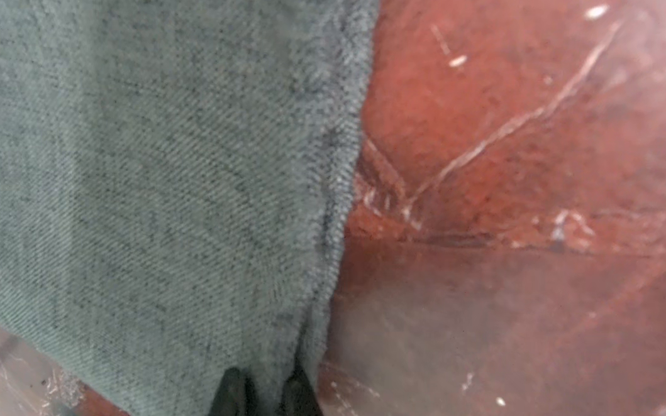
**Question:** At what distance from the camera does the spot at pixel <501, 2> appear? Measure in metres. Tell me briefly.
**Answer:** That's 0.064 m.

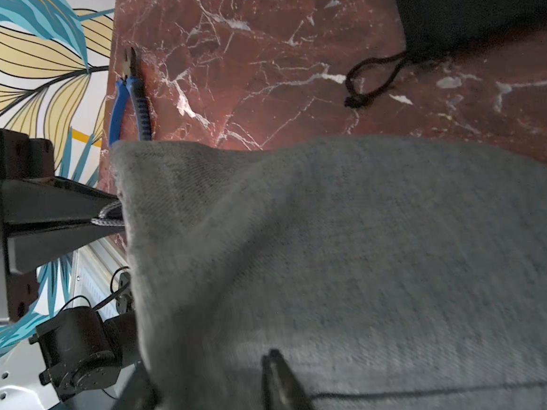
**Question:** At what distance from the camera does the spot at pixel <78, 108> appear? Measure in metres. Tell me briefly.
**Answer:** That's 0.534 m.

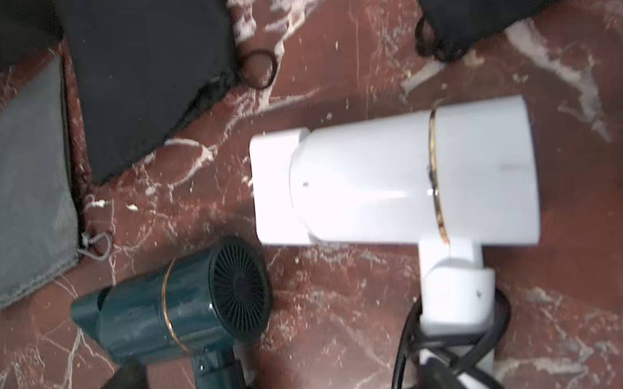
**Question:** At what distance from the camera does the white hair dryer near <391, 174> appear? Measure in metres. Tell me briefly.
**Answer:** That's 0.189 m.

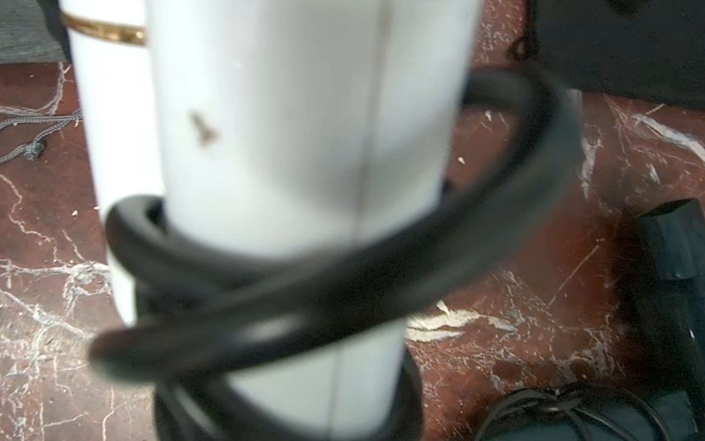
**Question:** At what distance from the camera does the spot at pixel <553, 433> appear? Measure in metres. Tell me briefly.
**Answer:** That's 0.292 m.

